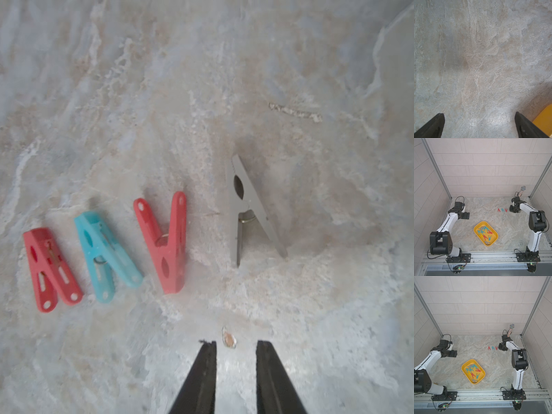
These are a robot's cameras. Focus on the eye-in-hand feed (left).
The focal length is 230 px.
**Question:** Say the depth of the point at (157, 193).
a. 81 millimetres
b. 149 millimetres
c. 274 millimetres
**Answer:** b.

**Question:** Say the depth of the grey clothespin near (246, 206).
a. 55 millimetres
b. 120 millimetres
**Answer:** b.

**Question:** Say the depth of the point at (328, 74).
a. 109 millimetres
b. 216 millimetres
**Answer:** a.

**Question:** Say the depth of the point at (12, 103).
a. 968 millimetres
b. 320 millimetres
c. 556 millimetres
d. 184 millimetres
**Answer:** d.

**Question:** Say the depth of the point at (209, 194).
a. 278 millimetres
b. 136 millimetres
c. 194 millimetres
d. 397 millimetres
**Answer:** b.

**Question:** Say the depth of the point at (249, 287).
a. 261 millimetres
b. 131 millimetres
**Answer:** b.

